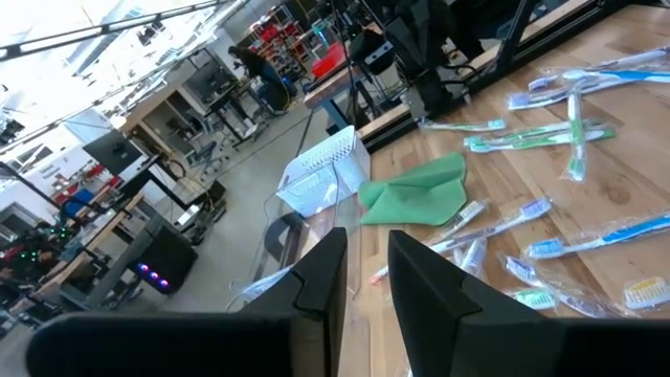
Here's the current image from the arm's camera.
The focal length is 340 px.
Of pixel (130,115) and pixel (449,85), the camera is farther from pixel (130,115).
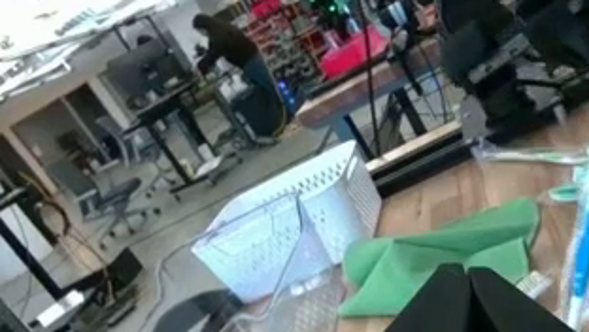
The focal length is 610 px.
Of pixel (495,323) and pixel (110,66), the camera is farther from pixel (110,66).
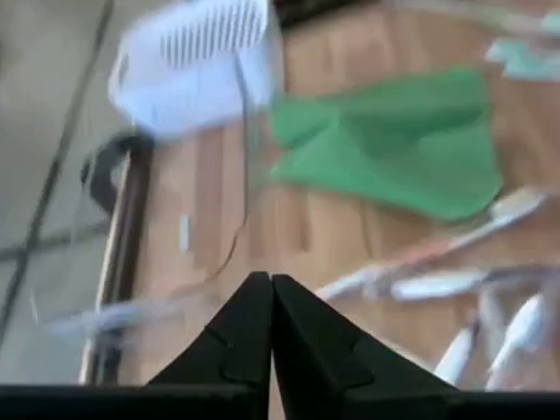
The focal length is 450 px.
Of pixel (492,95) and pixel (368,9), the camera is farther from pixel (368,9).
